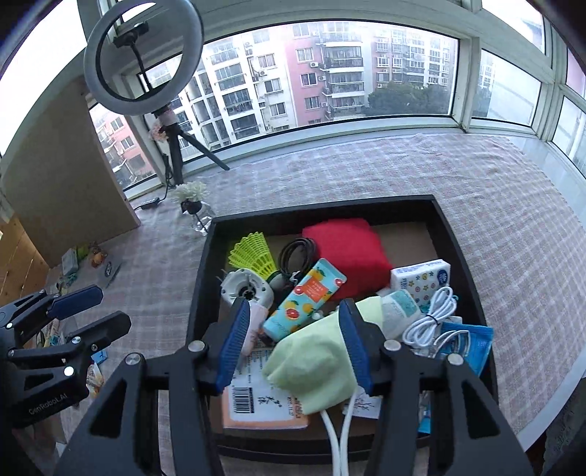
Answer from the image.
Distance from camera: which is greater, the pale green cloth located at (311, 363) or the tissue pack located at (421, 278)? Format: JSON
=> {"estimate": "tissue pack"}
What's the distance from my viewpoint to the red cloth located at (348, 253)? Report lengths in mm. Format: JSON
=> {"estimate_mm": 260}
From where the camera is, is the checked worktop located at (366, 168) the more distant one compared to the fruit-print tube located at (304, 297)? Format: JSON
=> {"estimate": true}
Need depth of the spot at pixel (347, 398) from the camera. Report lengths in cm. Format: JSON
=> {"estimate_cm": 16.8}
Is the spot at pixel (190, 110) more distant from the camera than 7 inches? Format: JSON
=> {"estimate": true}
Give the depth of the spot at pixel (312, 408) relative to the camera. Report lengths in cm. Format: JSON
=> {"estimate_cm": 16.0}
